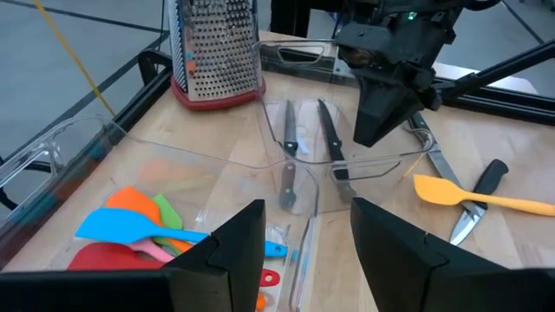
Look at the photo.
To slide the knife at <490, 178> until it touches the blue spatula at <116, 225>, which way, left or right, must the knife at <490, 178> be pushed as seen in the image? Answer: Left.
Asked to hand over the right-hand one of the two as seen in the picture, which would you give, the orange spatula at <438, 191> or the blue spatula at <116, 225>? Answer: The orange spatula.
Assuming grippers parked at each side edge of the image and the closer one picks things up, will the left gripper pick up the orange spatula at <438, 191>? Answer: No.
